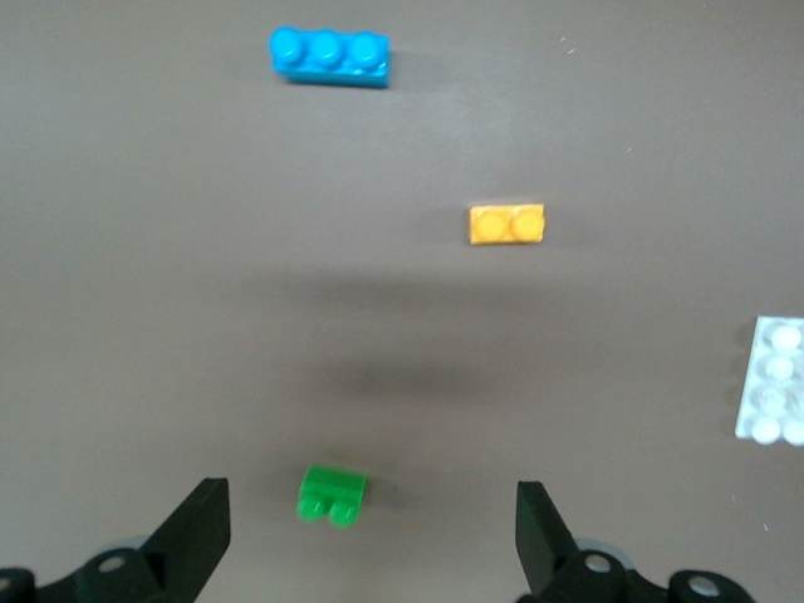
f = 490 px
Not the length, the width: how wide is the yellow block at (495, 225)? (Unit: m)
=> 0.032 metres
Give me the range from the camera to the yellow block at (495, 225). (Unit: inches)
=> 16.2 inches
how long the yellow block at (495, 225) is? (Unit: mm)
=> 62 millimetres
